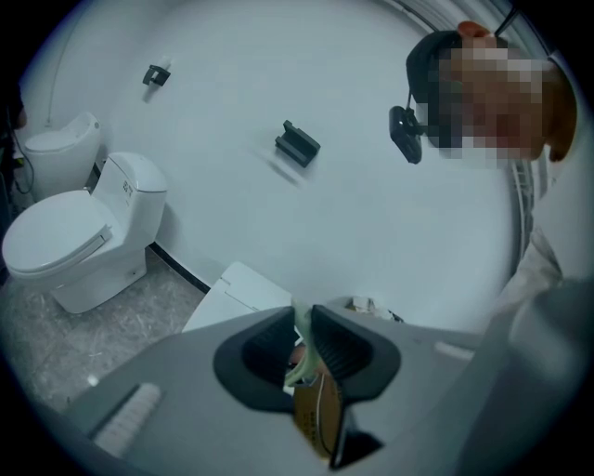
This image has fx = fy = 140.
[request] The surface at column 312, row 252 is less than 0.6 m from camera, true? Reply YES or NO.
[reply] NO
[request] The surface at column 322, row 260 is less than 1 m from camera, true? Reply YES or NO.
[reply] YES
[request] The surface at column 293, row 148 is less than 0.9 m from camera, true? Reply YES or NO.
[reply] YES
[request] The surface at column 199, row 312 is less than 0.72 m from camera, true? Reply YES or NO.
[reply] YES
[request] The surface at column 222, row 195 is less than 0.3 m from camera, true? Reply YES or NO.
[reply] NO
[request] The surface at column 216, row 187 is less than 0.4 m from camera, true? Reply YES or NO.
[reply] NO
